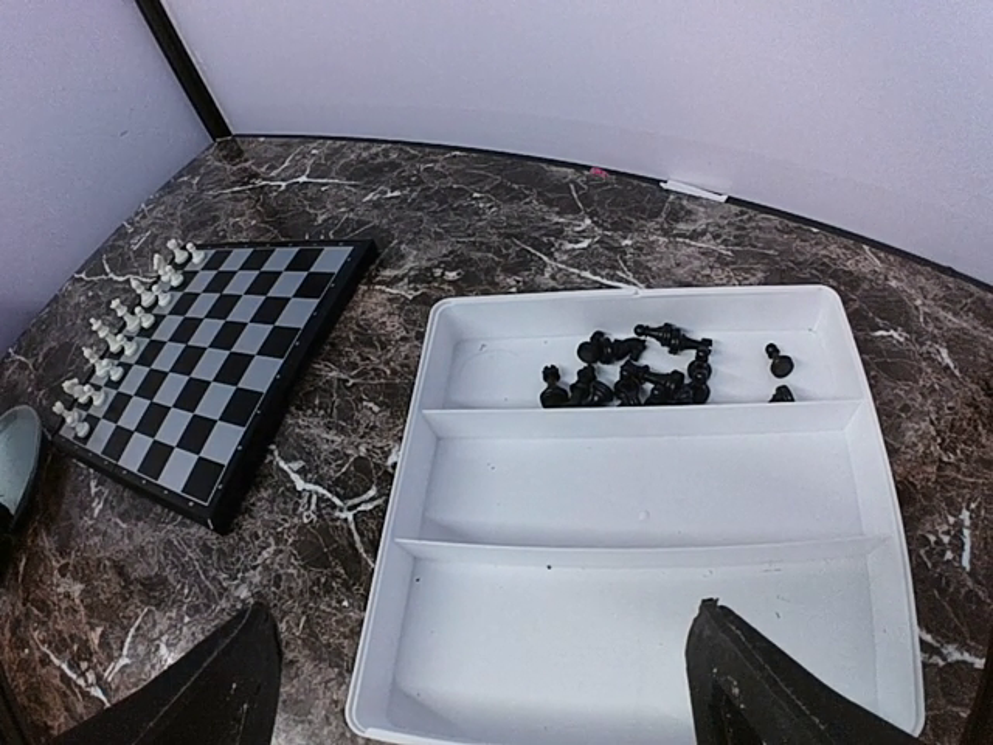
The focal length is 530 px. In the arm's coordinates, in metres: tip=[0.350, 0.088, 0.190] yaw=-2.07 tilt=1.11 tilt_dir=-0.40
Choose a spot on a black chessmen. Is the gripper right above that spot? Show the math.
Black chessmen: pixel (781, 365)
Where the gripper would land: (555, 689)
Gap right in the image ≈ 0.156 m
Gap up in the image ≈ 0.167 m
Image right, in the arm's axes = (cos(yaw), sin(yaw)) = (cos(-2.07), sin(-2.07)) = (-0.479, -0.878)
Image up, in the arm's axes = (-sin(yaw), cos(yaw)) = (0.878, -0.479)
Move = gap right × image right + gap up × image up = 0.156 × (-0.479, -0.878) + 0.167 × (0.878, -0.479) = (0.072, -0.217) m
Target = tip + move = (0.350, 0.088) + (0.072, -0.217) = (0.422, -0.129) m
Distance to move = √(0.072² + (-0.217)²) = 0.229 m
Lined up (within 0.02 m)? 0.229 ≥ 0.02, so no
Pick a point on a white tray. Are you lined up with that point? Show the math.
White tray: pixel (556, 604)
Where the gripper would land: (555, 689)
Gap right in the image ≈ 0.002 m
Gap up in the image ≈ 0.045 m
Image right, in the arm's axes = (cos(yaw), sin(yaw)) = (cos(-2.07), sin(-2.07)) = (-0.479, -0.878)
Image up, in the arm's axes = (-sin(yaw), cos(yaw)) = (0.878, -0.479)
Move = gap right × image right + gap up × image up = 0.002 × (-0.479, -0.878) + 0.045 × (0.878, -0.479) = (0.039, -0.023) m
Target = tip + move = (0.350, 0.088) + (0.039, -0.023) = (0.389, 0.065) m
Distance to move = √(0.039² + (-0.023)²) = 0.045 m
Lined up (within 0.02 m)? 0.045 ≥ 0.02, so no
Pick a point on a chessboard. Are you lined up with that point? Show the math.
Chessboard: pixel (188, 418)
Where the gripper would land: (555, 689)
Gap right in the image ≈ -0.278 m
Gap up in the image ≈ 0.188 m
Image right, in the arm's axes = (cos(yaw), sin(yaw)) = (cos(-2.07), sin(-2.07)) = (-0.479, -0.878)
Image up, in the arm's axes = (-sin(yaw), cos(yaw)) = (0.878, -0.479)
Move = gap right × image right + gap up × image up = -0.278 × (-0.479, -0.878) + 0.188 × (0.878, -0.479) = (0.298, 0.154) m
Target = tip + move = (0.350, 0.088) + (0.298, 0.154) = (0.648, 0.242) m
Distance to move = √(0.298² + 0.154²) = 0.335 m
Lined up (within 0.02 m)? 0.335 ≥ 0.02, so no
